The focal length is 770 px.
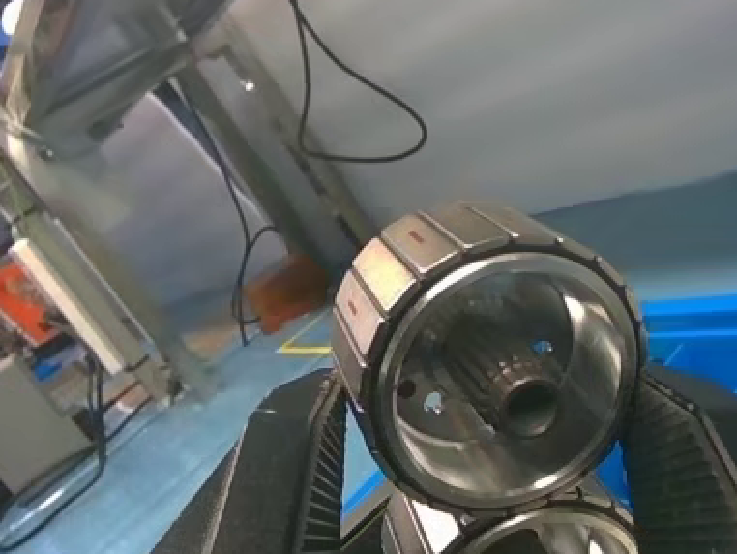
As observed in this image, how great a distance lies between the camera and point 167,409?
3.256 ft

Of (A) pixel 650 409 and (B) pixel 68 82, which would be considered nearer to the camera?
(A) pixel 650 409

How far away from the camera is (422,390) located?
0.287 feet

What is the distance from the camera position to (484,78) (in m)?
0.796

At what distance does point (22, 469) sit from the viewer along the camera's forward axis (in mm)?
966

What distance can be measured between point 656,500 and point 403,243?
0.132 ft

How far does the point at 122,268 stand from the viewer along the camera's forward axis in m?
0.960

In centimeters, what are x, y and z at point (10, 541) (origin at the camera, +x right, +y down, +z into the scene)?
(-42.2, 31.3, 89.9)

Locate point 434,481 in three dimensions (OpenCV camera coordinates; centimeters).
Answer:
(0.8, 2.4, 8.7)

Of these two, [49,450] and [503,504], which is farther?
[49,450]

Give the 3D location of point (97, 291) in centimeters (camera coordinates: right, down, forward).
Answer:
(-34.0, 1.9, 96.9)

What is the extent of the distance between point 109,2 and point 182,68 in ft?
1.468

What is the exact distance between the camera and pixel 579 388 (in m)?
0.087

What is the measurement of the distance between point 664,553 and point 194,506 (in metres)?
0.048

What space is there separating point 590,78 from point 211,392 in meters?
0.574

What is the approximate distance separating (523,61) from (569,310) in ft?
2.323

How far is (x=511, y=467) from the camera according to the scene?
0.288ft

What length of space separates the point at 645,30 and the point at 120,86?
1.915 ft

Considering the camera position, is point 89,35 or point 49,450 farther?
point 49,450

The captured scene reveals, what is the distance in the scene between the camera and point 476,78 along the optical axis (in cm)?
80.2

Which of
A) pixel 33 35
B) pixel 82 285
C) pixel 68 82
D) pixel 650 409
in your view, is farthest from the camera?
pixel 82 285

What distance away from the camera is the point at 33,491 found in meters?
0.983

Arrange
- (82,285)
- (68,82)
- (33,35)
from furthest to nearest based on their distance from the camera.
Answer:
(82,285)
(68,82)
(33,35)
